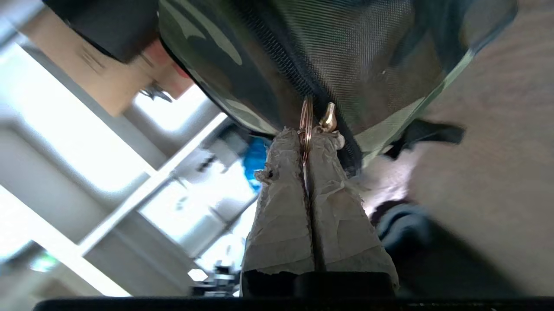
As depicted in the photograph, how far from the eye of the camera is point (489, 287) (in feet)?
1.688

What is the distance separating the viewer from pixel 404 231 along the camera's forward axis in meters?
0.649

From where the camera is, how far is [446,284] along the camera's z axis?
54.8cm

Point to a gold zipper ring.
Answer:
(305,121)

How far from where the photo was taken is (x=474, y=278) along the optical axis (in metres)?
0.536

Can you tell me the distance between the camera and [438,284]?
0.554 m
